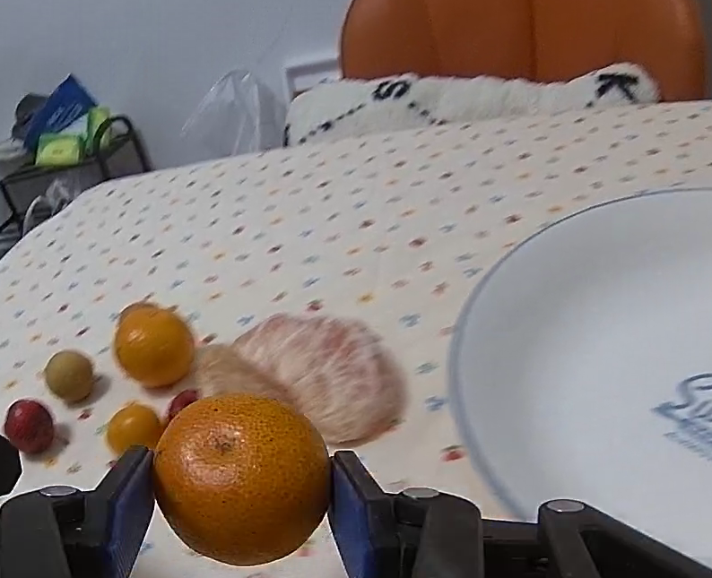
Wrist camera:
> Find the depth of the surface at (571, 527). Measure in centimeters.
8.9cm
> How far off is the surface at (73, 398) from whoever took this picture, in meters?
0.305m
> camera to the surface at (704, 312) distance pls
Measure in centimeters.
25.5cm
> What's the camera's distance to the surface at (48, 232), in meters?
0.523m
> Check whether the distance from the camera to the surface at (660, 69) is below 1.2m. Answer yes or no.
yes
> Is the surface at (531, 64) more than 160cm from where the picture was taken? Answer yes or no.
no
